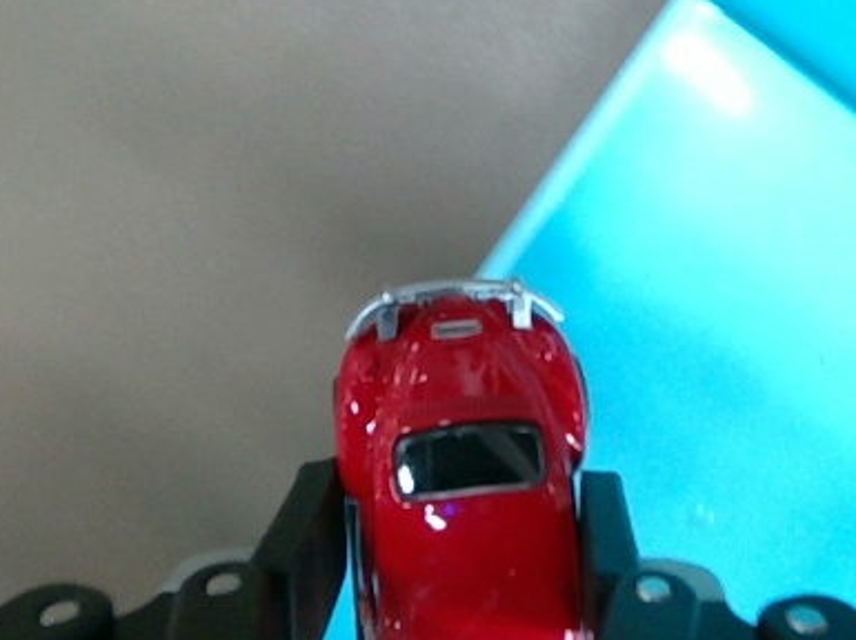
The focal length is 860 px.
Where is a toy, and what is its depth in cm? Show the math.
Pixel: (461, 401)
Edge pixels: (352, 508), (575, 506)
Size in pixels = sqrt((575 - 352)**2 + (508 - 506)**2) = 223 px
Real size ~ 3.8 cm
Distance = focal length * real size / size in pixels = 860 * 3.8 / 223 = 14.7 cm
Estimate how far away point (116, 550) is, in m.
0.313
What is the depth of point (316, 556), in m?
0.136
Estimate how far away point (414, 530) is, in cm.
14.0
